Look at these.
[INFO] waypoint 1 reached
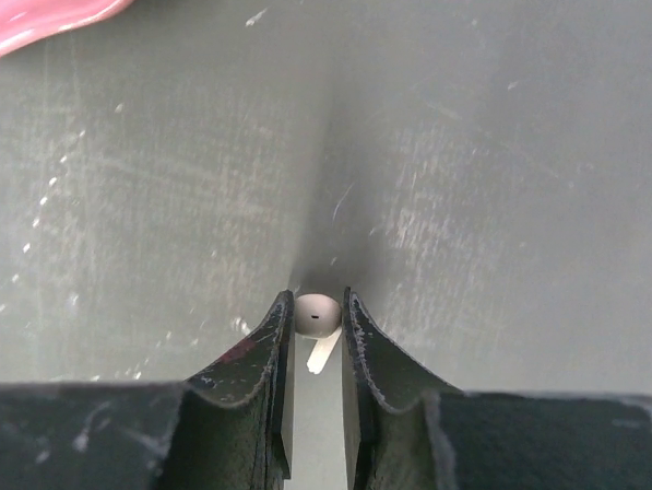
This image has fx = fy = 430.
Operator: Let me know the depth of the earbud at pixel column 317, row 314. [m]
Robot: It's 0.142 m away.
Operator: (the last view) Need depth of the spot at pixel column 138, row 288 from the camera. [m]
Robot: It's about 0.158 m away.
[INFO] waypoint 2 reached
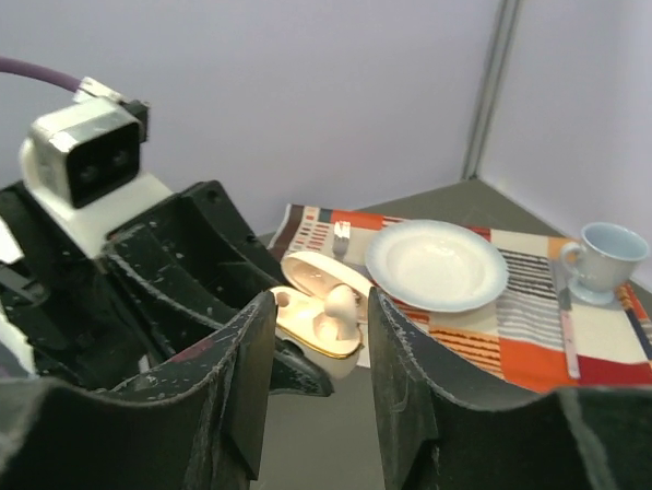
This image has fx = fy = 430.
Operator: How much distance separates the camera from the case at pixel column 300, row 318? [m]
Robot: Maybe 0.197 m.
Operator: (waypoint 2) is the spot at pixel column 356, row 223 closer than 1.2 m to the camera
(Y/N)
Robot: Y
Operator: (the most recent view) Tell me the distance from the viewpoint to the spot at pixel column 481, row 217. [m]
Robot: Looks like 0.801 m.
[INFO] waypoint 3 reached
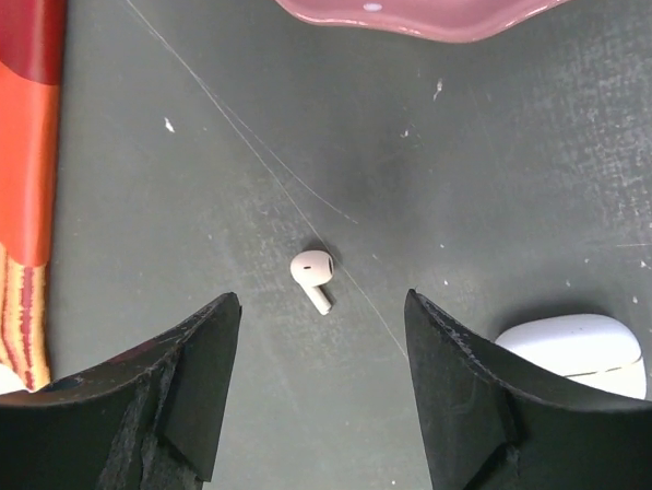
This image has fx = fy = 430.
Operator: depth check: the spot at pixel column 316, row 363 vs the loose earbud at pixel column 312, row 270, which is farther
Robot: The spot at pixel column 316, row 363 is the farther one.
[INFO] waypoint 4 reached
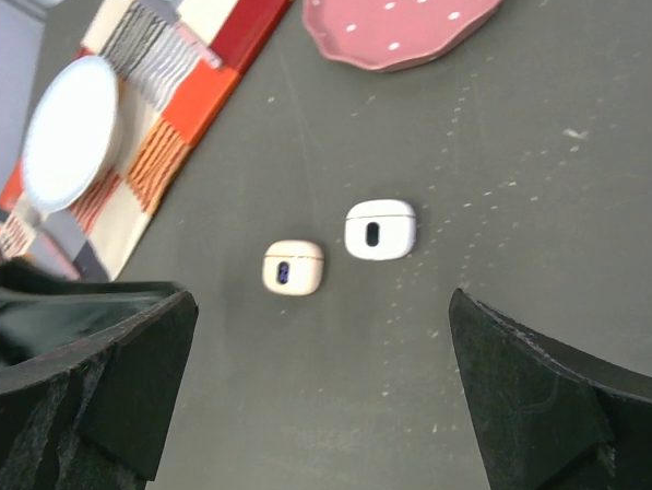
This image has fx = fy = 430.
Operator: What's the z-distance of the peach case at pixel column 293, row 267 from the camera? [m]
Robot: 0.344 m.
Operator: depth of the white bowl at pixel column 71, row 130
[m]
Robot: Roughly 0.578 m from the viewpoint.
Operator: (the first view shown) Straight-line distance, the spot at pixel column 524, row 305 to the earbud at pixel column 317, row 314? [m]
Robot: About 0.078 m apart.
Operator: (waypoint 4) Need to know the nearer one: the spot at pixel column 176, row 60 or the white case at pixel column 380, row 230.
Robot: Should be the white case at pixel column 380, row 230.
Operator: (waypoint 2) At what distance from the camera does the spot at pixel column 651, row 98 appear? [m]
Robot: That's 0.602 m.
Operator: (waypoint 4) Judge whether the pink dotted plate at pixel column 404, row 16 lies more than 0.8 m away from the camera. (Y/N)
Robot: N
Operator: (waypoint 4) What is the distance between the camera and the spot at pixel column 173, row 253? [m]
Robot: 0.457 m, roughly.
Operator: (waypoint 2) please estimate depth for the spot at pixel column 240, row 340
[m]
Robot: 0.098 m or so.
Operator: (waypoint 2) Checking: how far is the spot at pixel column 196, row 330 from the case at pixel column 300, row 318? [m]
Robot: Estimated: 0.058 m.
